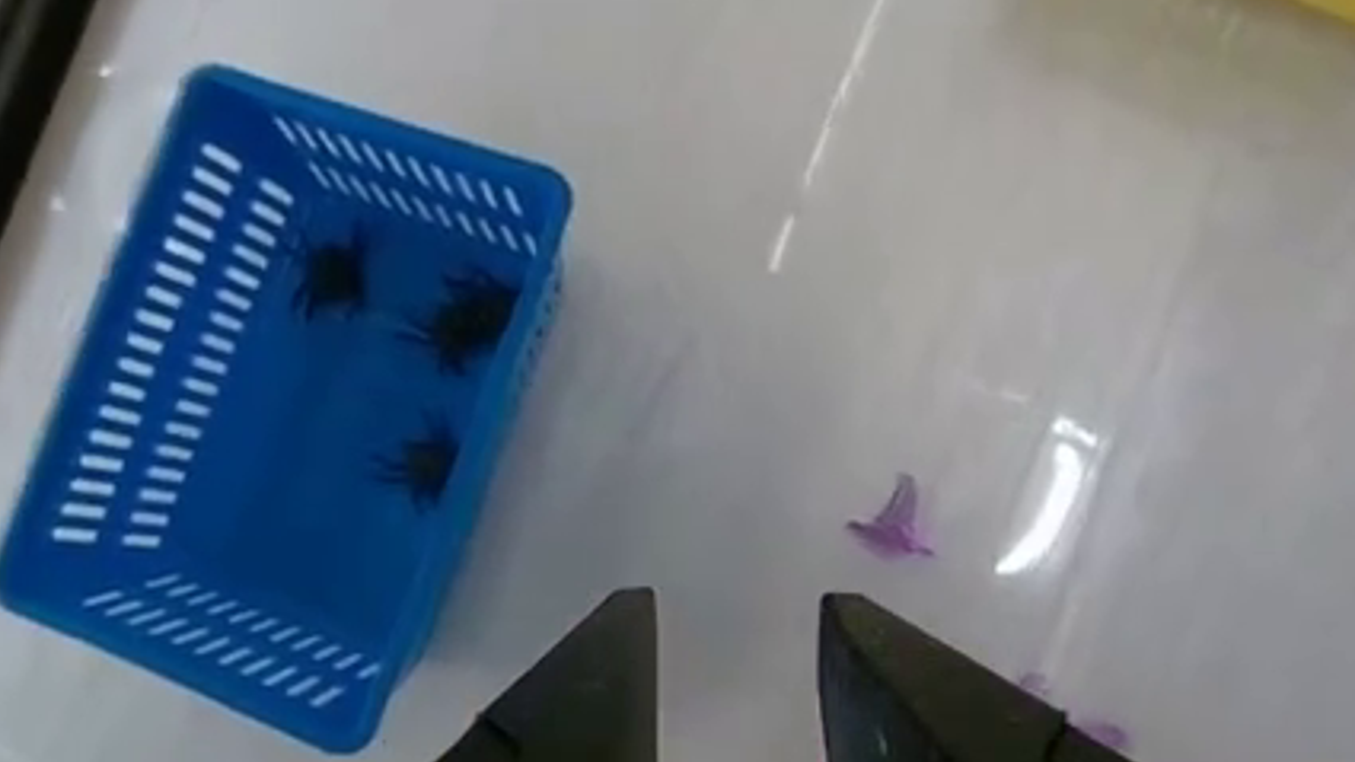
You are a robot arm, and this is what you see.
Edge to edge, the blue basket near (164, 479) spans 115 mm.
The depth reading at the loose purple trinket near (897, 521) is 289 mm.
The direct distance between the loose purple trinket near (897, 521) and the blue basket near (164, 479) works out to 215 mm.
